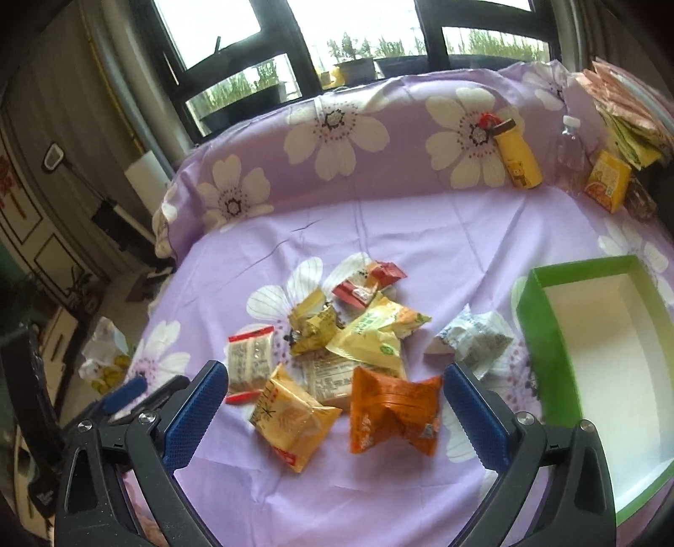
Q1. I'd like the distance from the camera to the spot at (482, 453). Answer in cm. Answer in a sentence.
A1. The spot at (482, 453) has a depth from the camera of 6.6cm.

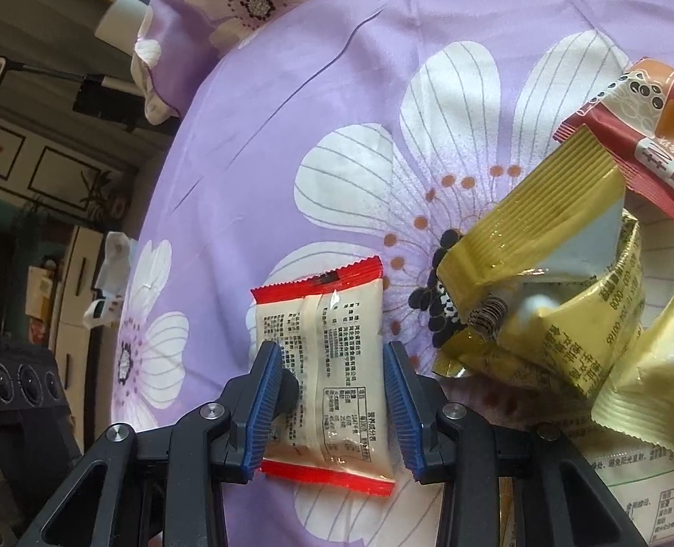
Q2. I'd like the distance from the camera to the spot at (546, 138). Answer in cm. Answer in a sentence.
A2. The spot at (546, 138) has a depth from the camera of 10.3cm.

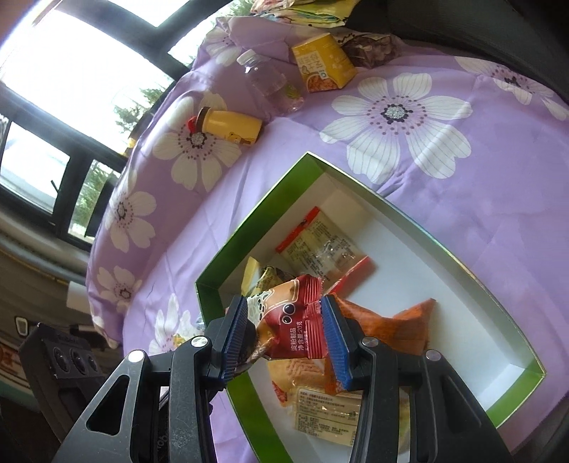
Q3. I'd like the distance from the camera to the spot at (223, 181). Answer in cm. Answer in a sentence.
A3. The spot at (223, 181) has a depth from the camera of 44.7cm.

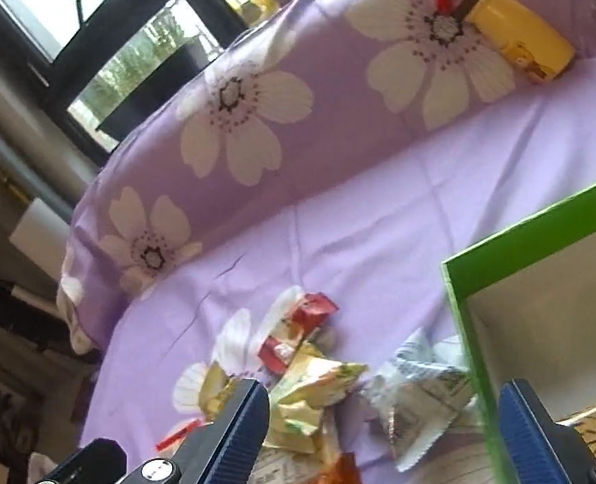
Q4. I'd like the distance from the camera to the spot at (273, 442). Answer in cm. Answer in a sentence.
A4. The spot at (273, 442) has a depth from the camera of 29.4cm.

